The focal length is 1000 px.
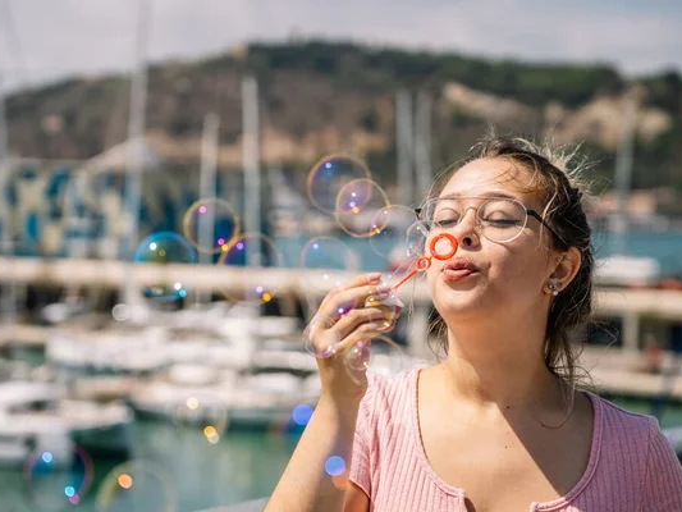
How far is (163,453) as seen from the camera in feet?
71.3

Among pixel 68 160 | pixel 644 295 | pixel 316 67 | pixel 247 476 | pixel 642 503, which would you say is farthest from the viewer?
pixel 316 67

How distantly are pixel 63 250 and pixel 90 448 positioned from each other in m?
27.3

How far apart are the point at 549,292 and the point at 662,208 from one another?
160 feet

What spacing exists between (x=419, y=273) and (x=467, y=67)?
233 feet

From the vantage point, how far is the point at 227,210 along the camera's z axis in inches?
191

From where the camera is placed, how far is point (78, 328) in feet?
104

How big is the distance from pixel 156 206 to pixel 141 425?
97.0 feet

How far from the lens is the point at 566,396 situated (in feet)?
6.72

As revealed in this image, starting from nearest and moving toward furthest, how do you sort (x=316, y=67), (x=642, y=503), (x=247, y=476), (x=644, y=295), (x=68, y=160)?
(x=642, y=503) < (x=247, y=476) < (x=644, y=295) < (x=68, y=160) < (x=316, y=67)

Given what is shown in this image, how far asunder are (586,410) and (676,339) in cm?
2909

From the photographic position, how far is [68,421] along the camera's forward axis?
20.0m

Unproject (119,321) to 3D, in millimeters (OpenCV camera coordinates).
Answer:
(-6177, 1839, 27748)

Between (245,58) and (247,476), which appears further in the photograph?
(245,58)

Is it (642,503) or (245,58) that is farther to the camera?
(245,58)

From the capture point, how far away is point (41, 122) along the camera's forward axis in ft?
197

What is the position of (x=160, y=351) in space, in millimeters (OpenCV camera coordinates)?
(-4314, 2280, 23793)

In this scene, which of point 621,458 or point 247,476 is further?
point 247,476

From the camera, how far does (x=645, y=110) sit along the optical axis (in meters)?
57.9

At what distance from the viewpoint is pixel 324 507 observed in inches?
70.5

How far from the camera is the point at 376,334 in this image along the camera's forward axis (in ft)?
5.69

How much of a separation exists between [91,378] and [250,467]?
5.77 meters

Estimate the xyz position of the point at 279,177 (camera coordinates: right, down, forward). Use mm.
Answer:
(-2507, -3212, 40684)
